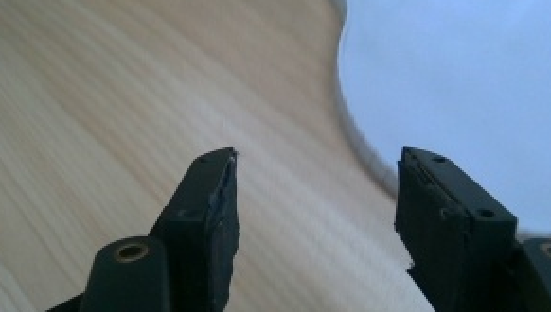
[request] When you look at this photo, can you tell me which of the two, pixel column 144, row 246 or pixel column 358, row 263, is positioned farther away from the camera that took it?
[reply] pixel column 358, row 263
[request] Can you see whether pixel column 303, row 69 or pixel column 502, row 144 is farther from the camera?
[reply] pixel column 303, row 69
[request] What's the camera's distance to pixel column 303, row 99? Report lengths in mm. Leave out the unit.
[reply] 215
